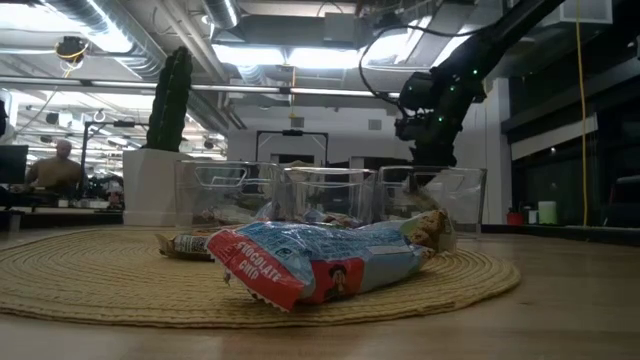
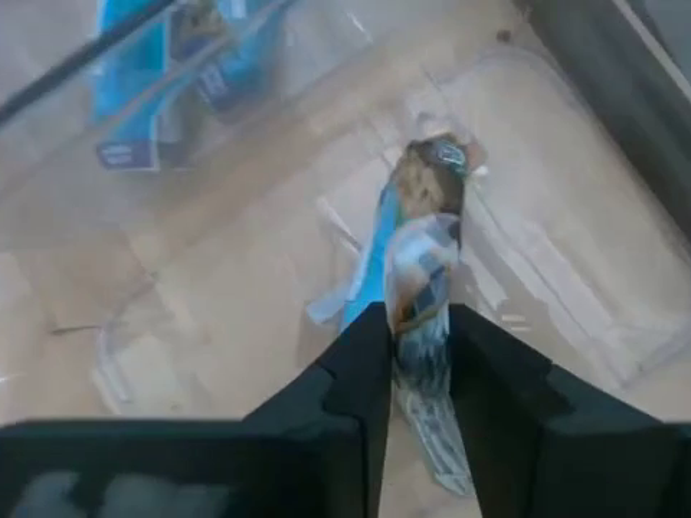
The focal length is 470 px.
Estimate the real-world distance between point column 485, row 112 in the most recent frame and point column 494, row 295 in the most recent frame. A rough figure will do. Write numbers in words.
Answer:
Eight centimetres.
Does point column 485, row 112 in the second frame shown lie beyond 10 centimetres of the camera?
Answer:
Yes.
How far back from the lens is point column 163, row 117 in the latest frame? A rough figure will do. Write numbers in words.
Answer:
Twenty centimetres.
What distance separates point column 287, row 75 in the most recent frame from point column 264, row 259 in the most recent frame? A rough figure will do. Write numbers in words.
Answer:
Eight centimetres.
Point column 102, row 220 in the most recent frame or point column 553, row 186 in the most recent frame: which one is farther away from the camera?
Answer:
Point column 102, row 220 in the most recent frame.
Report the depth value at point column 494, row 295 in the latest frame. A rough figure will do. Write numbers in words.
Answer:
Nineteen centimetres.
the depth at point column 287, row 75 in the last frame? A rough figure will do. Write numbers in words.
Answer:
Twenty centimetres.
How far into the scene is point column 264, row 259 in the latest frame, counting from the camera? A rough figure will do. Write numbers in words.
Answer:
Twenty centimetres.
